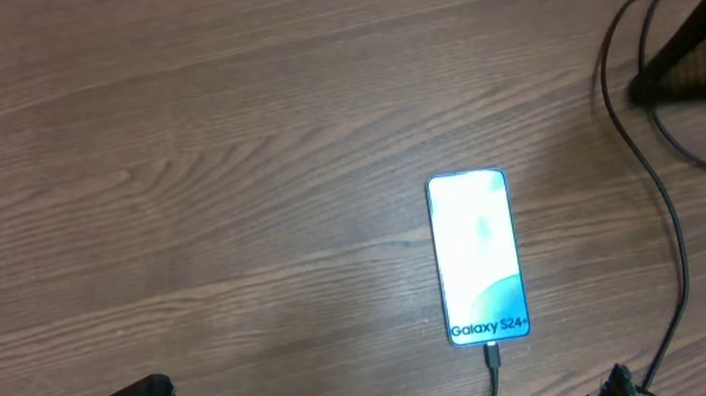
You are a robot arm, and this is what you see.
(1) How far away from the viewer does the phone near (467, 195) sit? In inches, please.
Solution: 16.3 in
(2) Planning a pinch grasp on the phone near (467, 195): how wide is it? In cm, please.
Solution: 7.5 cm
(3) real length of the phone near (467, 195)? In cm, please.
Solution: 15.7 cm
